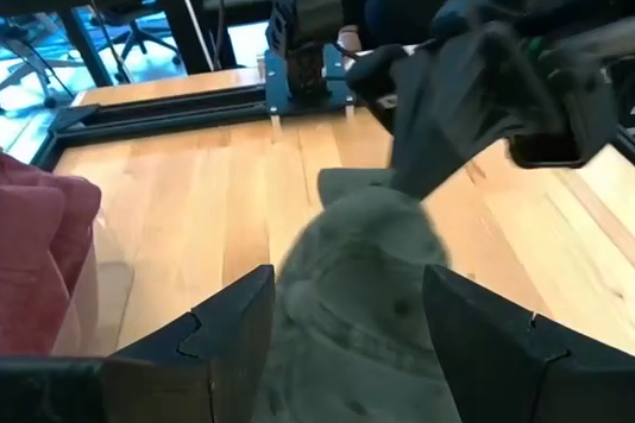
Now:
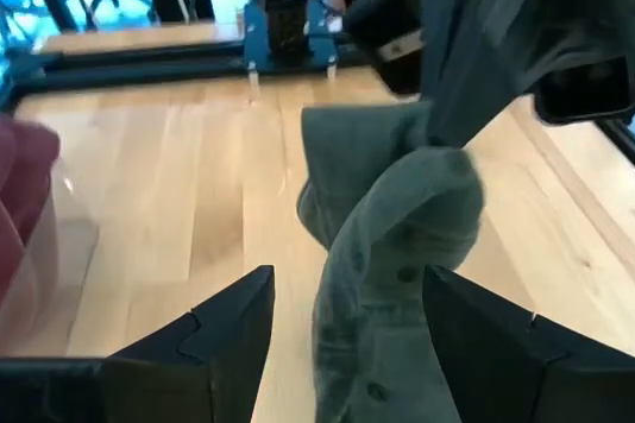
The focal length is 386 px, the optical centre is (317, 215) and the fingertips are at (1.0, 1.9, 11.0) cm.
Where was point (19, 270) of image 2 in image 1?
[66, 317]
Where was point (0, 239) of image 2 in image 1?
[49, 289]
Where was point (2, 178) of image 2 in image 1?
[52, 234]
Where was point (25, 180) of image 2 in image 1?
[70, 232]
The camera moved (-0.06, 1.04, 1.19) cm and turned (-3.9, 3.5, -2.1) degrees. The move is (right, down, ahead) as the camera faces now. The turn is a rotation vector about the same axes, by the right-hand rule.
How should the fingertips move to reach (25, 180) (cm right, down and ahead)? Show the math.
In image 1: (70, 232)
Lens distortion: small
With the camera's turn undone = (70, 232) rotated by (3.9, -3.5, 2.1) degrees = (35, 196)
Parallax in y = 196 - 180 = 16 px
Pixels from centre = 196 - 215 = -19 px
Depth = (focal length * move down - pixels from centre * move ahead) / parallax = (386 * 1.04 - (-19) * 1.19) / 16 = (401.44 - (-22.61)) / 16 = 424.05 / 16 = 26.5 cm
Right of the camera ≈ -20.3 cm
Down from the camera ≈ -2.5 cm
From the fingertips = (right, down, depth) - fingertips = (-20.3, -2.5, 26.5) - (1.0, 1.9, 11.0) = (-21.3, -4.4, 15.5) cm
Between the fingers? no
